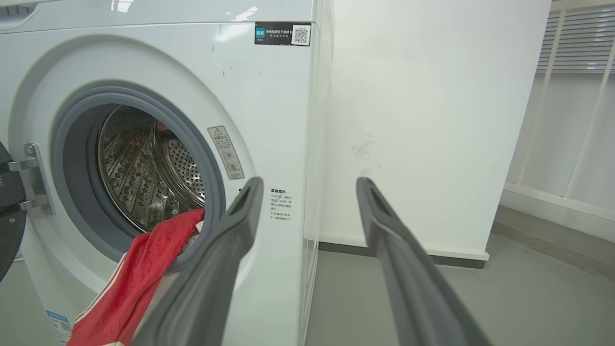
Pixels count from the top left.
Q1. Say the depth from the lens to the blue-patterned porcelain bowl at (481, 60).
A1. I can't see the blue-patterned porcelain bowl here.

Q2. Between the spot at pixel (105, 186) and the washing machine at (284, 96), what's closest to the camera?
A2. the washing machine at (284, 96)

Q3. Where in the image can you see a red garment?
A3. (140, 269)

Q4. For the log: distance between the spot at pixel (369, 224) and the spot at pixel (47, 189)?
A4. about 61.2 centimetres

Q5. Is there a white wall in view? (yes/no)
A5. yes

